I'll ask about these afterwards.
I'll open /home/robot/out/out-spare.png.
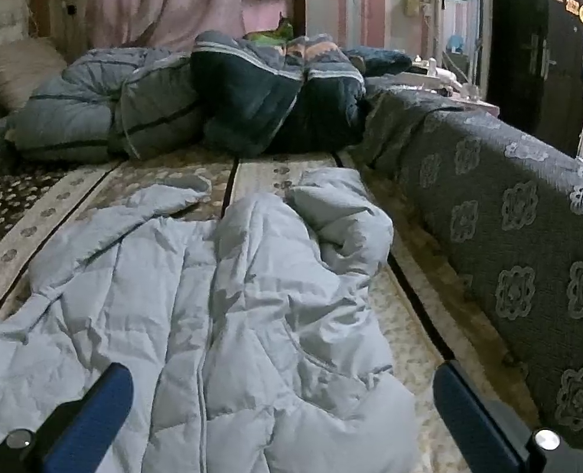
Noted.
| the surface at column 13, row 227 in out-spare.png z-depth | 76cm. |
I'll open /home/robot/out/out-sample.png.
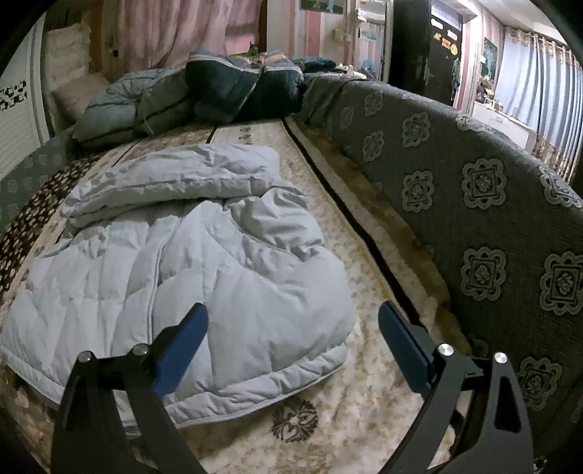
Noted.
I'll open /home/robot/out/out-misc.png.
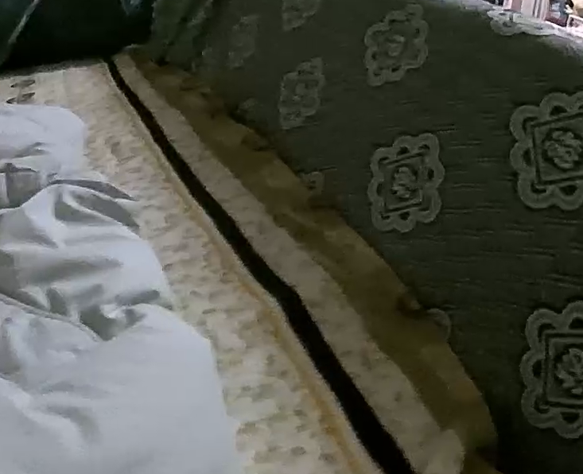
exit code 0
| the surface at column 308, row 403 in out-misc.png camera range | 25cm. |
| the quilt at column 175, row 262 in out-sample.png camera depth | 21cm. |
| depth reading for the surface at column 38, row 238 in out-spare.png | 71cm. |
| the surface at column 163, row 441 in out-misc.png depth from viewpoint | 15cm. |
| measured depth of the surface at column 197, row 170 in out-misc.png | 48cm. |
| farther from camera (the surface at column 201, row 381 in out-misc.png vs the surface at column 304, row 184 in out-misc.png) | The surface at column 304, row 184 in out-misc.png. |
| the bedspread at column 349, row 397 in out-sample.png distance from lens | 18cm. |
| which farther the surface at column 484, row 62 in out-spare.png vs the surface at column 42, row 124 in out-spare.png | The surface at column 484, row 62 in out-spare.png. |
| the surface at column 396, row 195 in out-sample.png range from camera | 38cm. |
